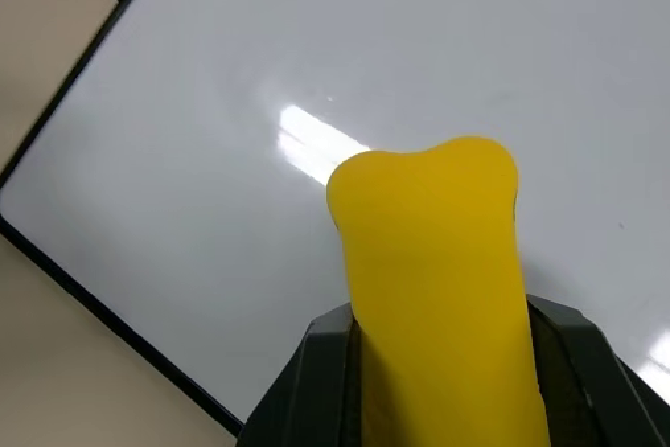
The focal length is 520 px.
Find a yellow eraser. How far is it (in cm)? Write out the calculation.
Location: (455, 425)
Edge pixels: (361, 339), (528, 319)
Apparent size = √((528 - 361)² + (339 - 319)²) = 168 px
True size ≈ 2.7 cm
Depth = focal length · true size / apparent size = 520 · 2.7 / 168 = 8.4 cm
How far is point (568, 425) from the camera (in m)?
0.07
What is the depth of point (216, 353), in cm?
15.7
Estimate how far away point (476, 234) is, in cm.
8.9
